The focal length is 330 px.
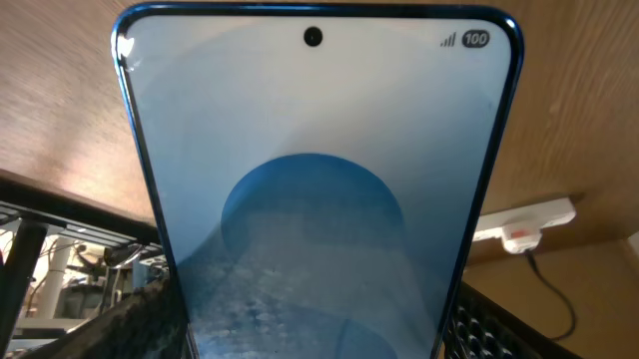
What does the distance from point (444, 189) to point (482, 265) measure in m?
0.91

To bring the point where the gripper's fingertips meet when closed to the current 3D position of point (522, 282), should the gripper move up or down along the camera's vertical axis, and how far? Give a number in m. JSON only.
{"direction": "down", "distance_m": 0.222}

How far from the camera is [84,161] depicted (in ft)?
0.97

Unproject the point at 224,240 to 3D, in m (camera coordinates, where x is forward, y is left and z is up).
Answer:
(0.080, 0.024, -0.015)

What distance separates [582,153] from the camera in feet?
1.19

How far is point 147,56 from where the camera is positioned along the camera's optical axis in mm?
62

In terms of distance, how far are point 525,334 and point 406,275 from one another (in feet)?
0.09

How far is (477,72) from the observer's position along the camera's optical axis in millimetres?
60

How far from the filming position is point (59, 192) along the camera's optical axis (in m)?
0.34

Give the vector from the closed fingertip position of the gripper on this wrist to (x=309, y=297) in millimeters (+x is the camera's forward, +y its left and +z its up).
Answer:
(-8, 2, 2)

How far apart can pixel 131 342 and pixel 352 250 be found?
0.06 m

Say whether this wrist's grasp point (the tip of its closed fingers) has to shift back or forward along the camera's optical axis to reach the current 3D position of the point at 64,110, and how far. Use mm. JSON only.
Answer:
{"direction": "forward", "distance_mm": 141}

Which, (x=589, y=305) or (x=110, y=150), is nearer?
(x=110, y=150)

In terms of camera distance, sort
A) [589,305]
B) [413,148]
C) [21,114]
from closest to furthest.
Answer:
[413,148]
[21,114]
[589,305]

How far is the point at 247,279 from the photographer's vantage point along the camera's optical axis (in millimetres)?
85

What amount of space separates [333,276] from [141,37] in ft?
0.22

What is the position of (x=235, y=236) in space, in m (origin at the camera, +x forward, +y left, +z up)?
(0.079, 0.021, -0.014)

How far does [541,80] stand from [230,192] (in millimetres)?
277

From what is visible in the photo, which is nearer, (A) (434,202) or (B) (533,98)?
(A) (434,202)

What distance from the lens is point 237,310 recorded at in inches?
3.57

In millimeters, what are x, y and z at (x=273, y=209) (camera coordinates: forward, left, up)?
(75, 11, -7)

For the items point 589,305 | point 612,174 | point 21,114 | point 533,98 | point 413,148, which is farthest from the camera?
point 589,305

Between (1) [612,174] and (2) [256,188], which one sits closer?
(2) [256,188]

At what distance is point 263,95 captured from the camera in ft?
0.21

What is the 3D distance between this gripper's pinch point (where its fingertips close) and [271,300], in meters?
0.01

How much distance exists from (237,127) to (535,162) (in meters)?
0.41

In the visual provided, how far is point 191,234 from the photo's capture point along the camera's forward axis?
7.9 cm
